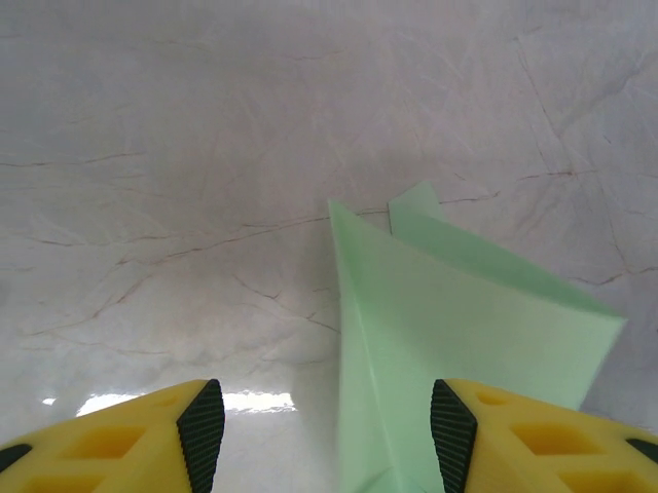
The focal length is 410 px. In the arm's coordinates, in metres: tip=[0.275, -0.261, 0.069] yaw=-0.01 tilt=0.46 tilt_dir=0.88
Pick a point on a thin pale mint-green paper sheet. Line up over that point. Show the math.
Thin pale mint-green paper sheet: at (439, 303)
Going straight down, the gripper lands at: (281, 334)
Error right in the picture ~ 0.060 m
Error up in the picture ~ 0.008 m
Picture right, in the arm's axes = (cos(yaw), sin(yaw)) = (cos(-0.01), sin(-0.01)) = (1.000, -0.010)
Picture up, in the arm's axes = (-sin(yaw), cos(yaw)) = (0.010, 1.000)
Move = error right * picture right + error up * picture up = 0.060 * (1.000, -0.010) + 0.008 * (0.010, 1.000) = (0.060, 0.007) m
Target = tip + move = (0.275, -0.261) + (0.060, 0.007) = (0.335, -0.254) m
Distance to move = sqrt(0.060**2 + 0.007**2) = 0.060 m
Lined up before moving (within 0.02 m)? 0.060 >= 0.02, so no
